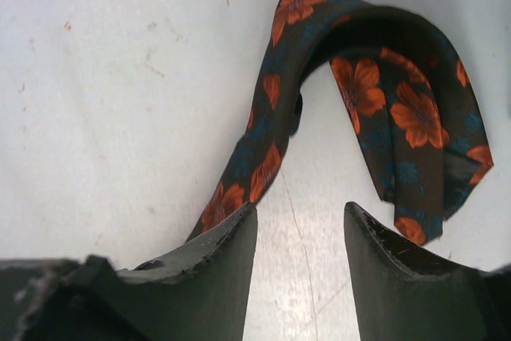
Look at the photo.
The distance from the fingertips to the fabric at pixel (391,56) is 10.5 cm.
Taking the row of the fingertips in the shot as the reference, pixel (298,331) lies below it.
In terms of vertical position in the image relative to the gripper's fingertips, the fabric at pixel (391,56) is further up.
